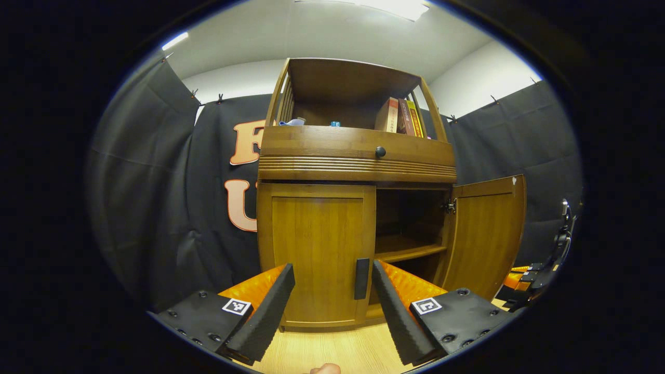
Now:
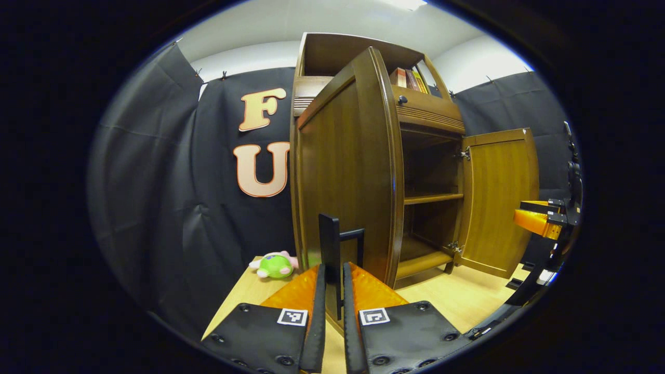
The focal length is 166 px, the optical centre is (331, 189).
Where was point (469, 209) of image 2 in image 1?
[448, 263]
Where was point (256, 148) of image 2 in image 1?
[245, 184]
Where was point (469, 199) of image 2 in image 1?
[450, 253]
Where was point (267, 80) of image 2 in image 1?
[260, 107]
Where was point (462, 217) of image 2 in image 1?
[440, 271]
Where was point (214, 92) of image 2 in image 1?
[210, 117]
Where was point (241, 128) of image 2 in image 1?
[232, 161]
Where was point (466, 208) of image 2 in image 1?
[445, 262]
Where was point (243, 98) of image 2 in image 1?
[235, 128]
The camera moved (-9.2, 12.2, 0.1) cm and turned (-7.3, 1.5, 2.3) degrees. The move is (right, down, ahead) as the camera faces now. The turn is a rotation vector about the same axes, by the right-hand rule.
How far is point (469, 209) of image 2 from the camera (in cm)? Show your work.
Match in image 1: (448, 263)
Lens distortion: too large to triangulate
Depth by eye: about 39.8 cm
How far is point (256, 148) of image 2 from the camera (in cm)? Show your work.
Match in image 1: (245, 184)
Lens distortion: too large to triangulate
Depth by eye: about 79.3 cm
